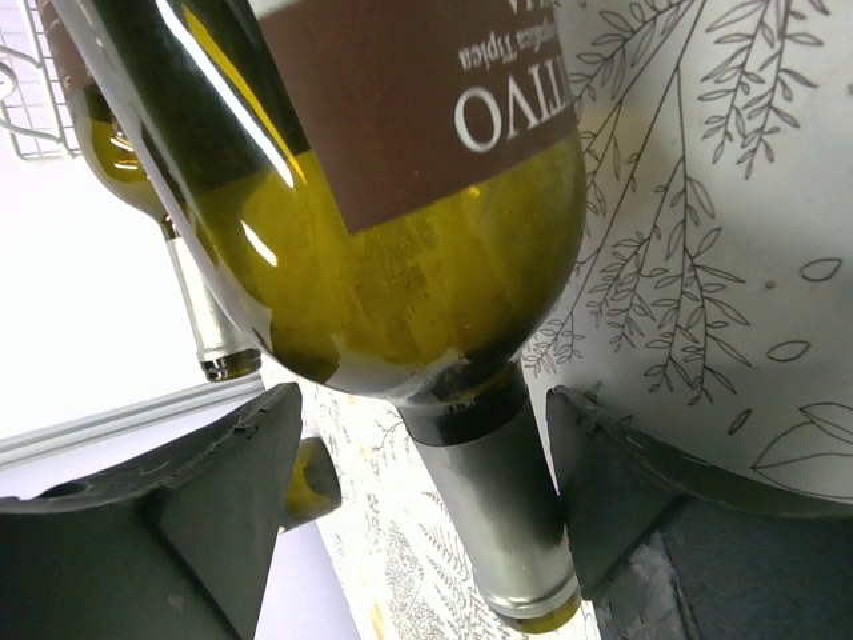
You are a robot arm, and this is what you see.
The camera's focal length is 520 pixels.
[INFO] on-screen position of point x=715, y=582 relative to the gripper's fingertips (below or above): below
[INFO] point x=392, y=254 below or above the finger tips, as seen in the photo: above
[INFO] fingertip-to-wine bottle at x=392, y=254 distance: 7.9 cm
